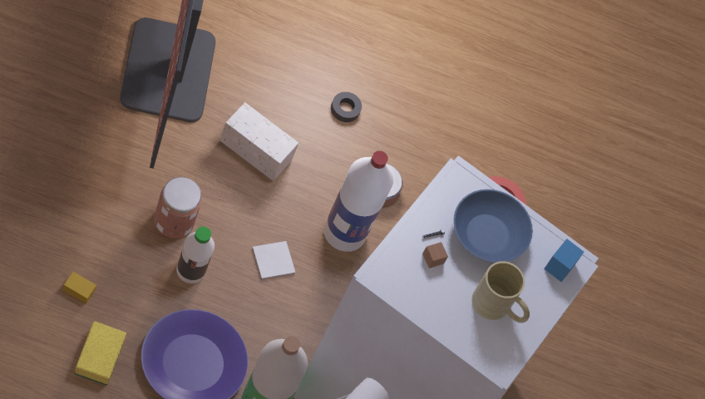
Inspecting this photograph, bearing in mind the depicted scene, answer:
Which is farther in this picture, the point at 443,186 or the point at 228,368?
the point at 228,368

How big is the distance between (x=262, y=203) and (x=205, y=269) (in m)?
0.22

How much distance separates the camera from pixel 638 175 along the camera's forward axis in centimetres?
436.2

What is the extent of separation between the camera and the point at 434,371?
11.643 feet

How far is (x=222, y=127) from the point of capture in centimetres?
420.0

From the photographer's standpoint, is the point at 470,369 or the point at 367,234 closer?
the point at 470,369

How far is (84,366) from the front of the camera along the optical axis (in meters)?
3.86

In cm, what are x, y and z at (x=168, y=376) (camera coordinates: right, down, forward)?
(-34.7, 33.3, 392.0)

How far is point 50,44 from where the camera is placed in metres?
4.20

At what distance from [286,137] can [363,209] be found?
26.4cm

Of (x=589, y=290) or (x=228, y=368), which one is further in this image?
(x=589, y=290)

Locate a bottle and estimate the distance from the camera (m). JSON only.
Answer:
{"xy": [277, 371], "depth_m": 3.699}

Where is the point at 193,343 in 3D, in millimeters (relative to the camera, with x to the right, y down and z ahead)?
(-304, 275, 3962)

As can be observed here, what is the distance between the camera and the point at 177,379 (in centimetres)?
392.1

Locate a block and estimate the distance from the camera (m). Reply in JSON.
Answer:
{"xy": [564, 260], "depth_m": 3.534}

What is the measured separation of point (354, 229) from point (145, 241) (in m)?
0.41

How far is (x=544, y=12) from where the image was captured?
14.783 feet

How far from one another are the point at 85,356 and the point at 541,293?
2.915 feet

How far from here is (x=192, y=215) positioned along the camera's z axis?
3989mm
